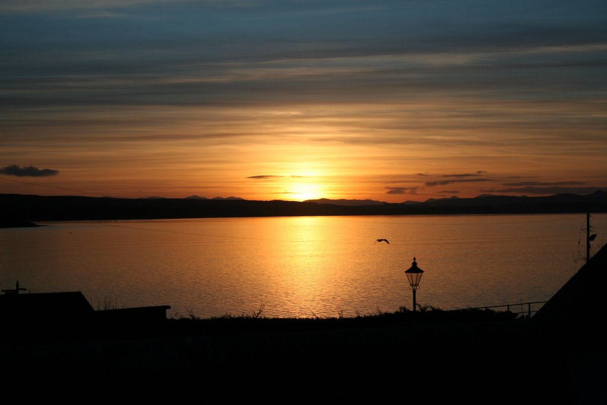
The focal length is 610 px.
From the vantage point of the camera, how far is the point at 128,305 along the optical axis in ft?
224

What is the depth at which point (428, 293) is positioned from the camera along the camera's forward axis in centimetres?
7769

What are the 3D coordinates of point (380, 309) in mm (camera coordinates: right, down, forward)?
(8291, 11436, 65750)

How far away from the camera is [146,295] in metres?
77.3

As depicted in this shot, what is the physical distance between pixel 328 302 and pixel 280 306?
6.23 m

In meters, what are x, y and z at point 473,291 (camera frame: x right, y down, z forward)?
(21.96, 11.50, 79.31)

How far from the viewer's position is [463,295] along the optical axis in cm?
7625

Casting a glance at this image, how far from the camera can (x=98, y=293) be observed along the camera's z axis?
258ft

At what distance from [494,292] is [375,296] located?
51.1ft

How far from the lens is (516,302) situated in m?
70.6

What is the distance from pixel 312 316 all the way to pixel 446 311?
3664cm

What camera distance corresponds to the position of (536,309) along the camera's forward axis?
219 ft

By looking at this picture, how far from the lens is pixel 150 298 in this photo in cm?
7450

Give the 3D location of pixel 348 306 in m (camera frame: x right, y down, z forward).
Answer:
(5.14, 11.76, 69.56)

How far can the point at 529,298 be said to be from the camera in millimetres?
73875

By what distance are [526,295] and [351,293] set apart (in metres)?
21.7
